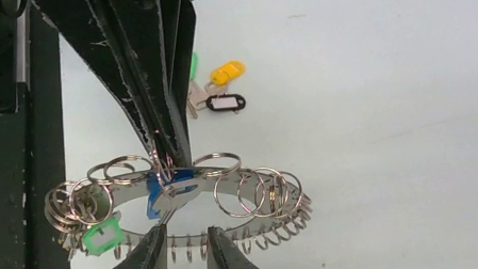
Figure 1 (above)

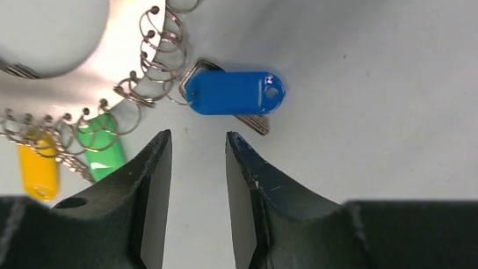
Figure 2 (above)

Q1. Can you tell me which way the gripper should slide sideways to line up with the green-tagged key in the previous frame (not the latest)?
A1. left

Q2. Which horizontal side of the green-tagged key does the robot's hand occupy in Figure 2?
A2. right

